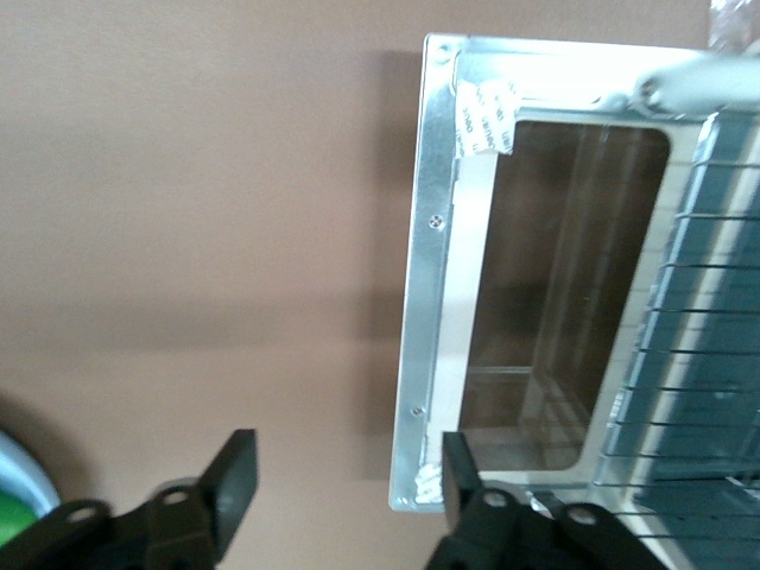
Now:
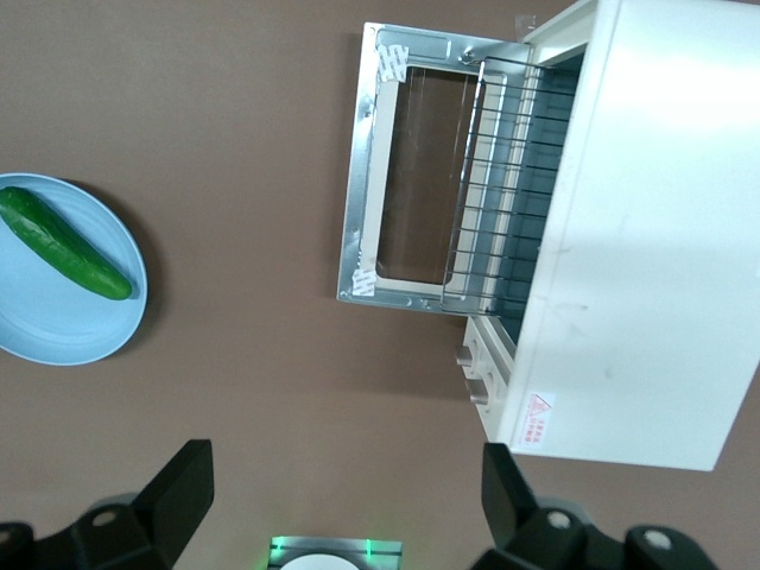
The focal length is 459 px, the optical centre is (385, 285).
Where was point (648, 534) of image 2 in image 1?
on the gripper
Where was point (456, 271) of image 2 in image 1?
[588, 451]
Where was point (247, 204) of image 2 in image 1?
[219, 367]
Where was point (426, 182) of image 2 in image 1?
[526, 298]
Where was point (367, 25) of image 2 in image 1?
[433, 41]
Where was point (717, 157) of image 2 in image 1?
out of view
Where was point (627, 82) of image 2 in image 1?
out of view
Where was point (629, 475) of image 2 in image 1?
out of view
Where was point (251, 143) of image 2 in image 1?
[211, 269]
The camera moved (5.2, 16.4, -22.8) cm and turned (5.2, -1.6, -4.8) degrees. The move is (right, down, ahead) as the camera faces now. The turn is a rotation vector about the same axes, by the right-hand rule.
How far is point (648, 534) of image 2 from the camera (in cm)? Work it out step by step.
Same point in image 1: it moves with the camera, so can't triangulate
Depth ≈ 9.0 cm
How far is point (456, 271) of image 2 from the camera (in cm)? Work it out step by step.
Same point in image 1: (588, 451)
Lens distortion: small
With the camera's turn undone = (588, 451) rotated by (-5.2, 1.6, 4.8) degrees = (595, 520)
Shift in y = 520 - 271 = 249 px
Pixels from centre = 520 - 285 = 235 px
Depth = (focal length * move down - pixels from centre * move ahead) / shift = (459 * 16.4 - 235 * (-22.8)) / 249 = (7527.6 - (-5358)) / 249 = 12885.6 / 249 = 51.7 cm
